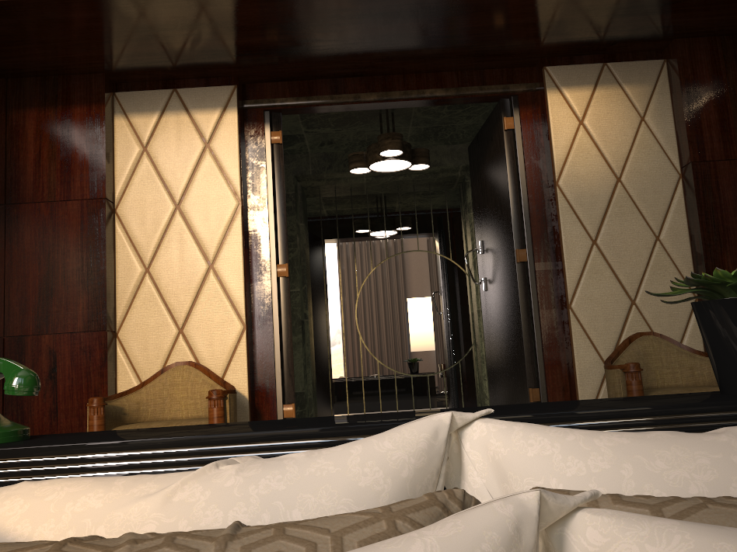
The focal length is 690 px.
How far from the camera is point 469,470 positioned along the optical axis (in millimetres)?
769

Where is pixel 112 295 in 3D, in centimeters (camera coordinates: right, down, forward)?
(-118, 9, 317)

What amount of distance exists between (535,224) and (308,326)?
206 centimetres

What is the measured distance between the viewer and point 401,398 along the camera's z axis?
16.5ft

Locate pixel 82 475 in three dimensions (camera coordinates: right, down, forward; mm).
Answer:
(-381, 266, 920)

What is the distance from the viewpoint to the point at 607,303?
3186 millimetres

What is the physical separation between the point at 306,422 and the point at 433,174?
4163 millimetres

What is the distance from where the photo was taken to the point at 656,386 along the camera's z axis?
301cm

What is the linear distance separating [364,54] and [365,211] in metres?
2.05

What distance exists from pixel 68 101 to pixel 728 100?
122 inches

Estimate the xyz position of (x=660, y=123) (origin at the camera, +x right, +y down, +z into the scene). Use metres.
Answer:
(1.40, -0.73, 3.30)

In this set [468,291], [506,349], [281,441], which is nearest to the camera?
[281,441]

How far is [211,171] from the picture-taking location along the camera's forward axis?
3.27m

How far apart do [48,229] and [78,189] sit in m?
0.22

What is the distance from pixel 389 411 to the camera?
16.4 feet

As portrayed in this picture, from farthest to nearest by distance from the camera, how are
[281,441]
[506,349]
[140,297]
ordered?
[506,349] → [140,297] → [281,441]

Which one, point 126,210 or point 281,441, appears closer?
point 281,441

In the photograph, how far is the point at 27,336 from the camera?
10.1 feet

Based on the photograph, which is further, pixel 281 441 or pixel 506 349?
pixel 506 349

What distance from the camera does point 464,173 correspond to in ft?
16.6

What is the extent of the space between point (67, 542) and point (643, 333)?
2.96 meters

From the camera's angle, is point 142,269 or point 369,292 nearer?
point 142,269

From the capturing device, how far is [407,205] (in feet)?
17.1
